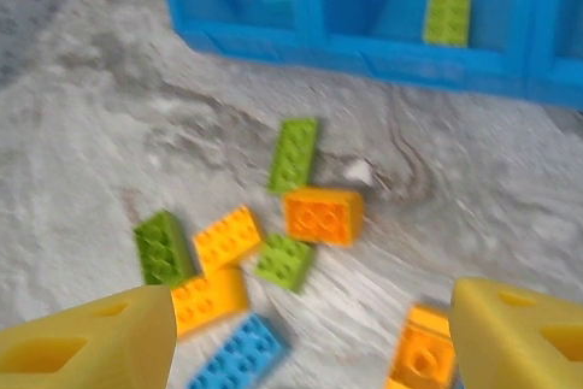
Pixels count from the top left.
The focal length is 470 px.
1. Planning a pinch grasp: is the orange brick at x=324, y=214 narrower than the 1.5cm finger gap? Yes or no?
no
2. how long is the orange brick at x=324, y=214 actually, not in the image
I'd guess 5.4cm.
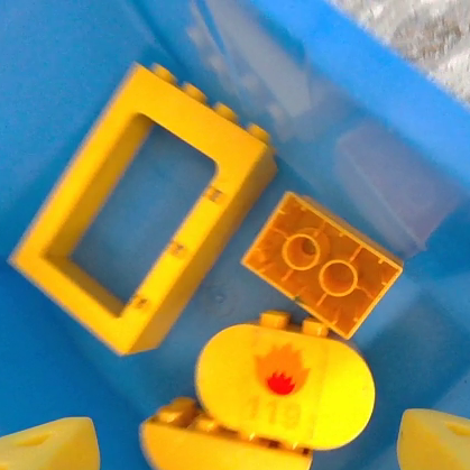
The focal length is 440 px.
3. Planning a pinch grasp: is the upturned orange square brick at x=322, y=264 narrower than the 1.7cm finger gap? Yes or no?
no
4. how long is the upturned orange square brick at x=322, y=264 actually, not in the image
I'd guess 4.6cm.
